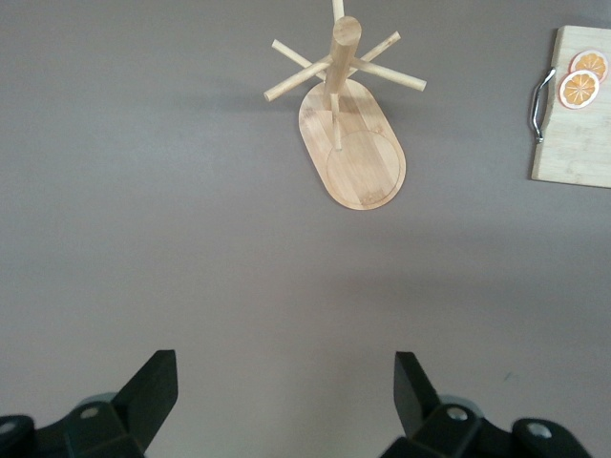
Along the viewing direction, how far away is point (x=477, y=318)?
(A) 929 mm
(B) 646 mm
B
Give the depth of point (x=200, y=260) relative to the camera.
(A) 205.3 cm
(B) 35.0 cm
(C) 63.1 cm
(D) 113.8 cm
C
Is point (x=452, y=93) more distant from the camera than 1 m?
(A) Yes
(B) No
B
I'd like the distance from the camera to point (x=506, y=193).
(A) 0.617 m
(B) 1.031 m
A
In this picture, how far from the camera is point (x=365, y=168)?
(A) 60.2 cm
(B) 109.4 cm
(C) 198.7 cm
A
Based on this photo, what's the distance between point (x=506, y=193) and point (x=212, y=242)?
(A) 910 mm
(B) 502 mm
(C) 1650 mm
B
